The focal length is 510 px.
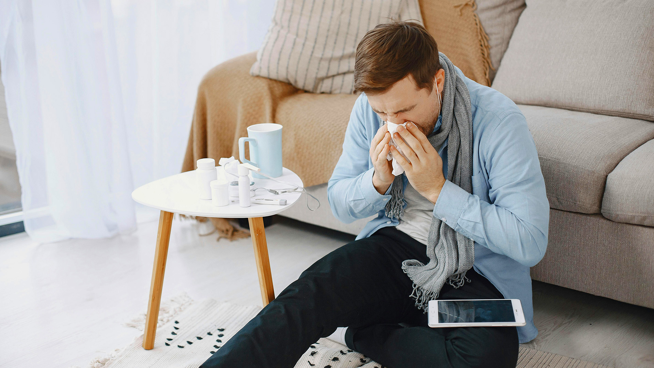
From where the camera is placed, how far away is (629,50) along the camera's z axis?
158cm

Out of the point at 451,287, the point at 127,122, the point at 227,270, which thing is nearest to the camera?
the point at 451,287

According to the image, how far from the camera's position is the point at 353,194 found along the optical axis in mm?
1205

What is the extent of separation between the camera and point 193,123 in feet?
6.44

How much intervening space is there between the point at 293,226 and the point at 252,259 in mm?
315

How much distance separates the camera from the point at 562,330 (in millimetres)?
1350

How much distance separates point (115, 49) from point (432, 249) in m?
1.46

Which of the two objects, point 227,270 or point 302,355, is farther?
point 227,270

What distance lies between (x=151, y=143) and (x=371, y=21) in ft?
3.46

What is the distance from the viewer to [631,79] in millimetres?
1565

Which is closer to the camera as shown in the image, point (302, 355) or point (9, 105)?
point (302, 355)

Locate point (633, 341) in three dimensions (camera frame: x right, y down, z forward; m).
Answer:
(0.79, 0.40, 1.30)

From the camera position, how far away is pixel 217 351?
36.3 inches

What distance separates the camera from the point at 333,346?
1292mm

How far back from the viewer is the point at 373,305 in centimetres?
110

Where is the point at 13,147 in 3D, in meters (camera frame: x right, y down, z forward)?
(-1.29, -0.15, 2.09)

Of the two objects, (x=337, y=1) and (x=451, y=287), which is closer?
(x=451, y=287)

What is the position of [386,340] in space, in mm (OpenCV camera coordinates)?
(131, 343, 1109)

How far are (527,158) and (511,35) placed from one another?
3.62 ft

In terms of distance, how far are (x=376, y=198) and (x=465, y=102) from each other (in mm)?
290

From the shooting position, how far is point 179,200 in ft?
3.77

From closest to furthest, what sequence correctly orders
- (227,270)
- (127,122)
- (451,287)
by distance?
(451,287)
(227,270)
(127,122)

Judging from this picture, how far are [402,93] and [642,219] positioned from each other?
70 cm
